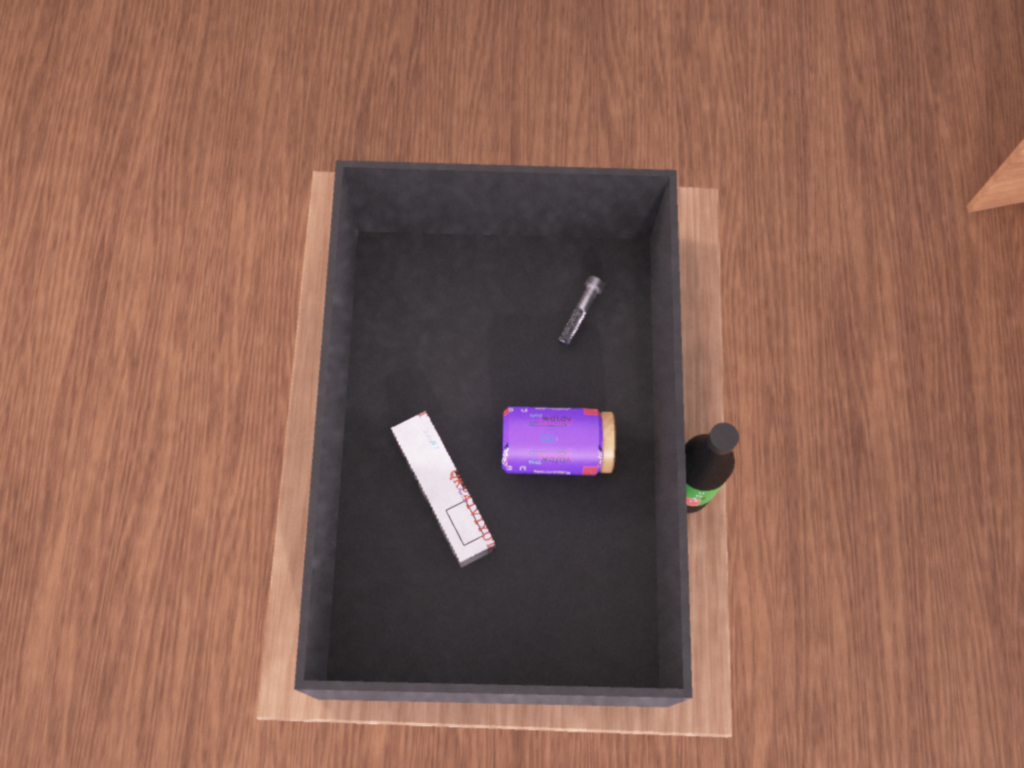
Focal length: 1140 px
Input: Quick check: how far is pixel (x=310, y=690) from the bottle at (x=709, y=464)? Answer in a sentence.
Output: As the crow flies, pixel (x=310, y=690) to the bottle at (x=709, y=464) is 0.48 metres.
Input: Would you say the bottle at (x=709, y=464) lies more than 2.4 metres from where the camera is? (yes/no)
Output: No.
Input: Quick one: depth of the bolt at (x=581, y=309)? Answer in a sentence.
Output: The distance between the lens and the bolt at (x=581, y=309) is 1.44 metres.
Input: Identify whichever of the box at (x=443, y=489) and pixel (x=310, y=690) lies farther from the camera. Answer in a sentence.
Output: Of the pair the box at (x=443, y=489) and pixel (x=310, y=690), the one farther out is the box at (x=443, y=489).
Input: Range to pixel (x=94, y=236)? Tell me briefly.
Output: The camera sees pixel (x=94, y=236) at a depth of 2.23 metres.
